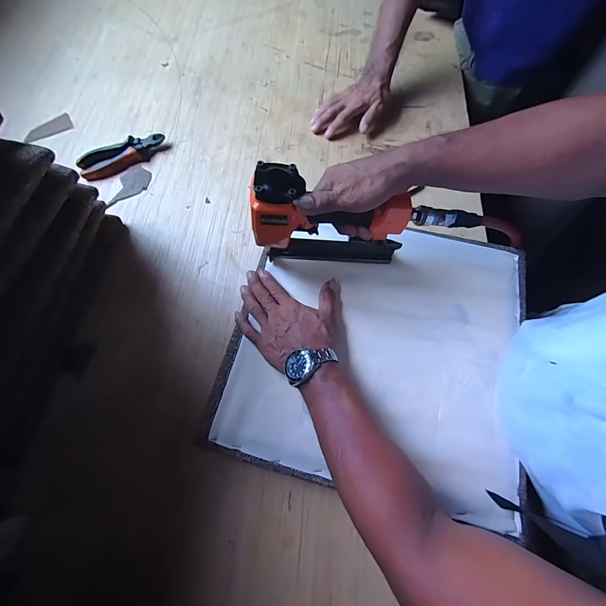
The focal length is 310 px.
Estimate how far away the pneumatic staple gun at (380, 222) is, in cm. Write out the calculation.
Edges: (250, 203), (410, 219)
Actual span across the line of sight ≈ 21.2 cm
Span in the image = sqrt((410 - 250)^2 + (219 - 203)^2) = 161 px
Distance = focal length * actual span / span in the image = 310 * 21.2 / 161 = 40.8 cm
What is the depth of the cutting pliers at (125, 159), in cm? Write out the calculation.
Edges: (81, 171), (165, 138)
Actual span across the line of sight ≈ 17.9 cm
Span in the image = sqrt((165 - 81)^2 + (171 - 138)^2) = 90 px
Distance = focal length * actual span / span in the image = 310 * 17.9 / 90 = 61.7 cm
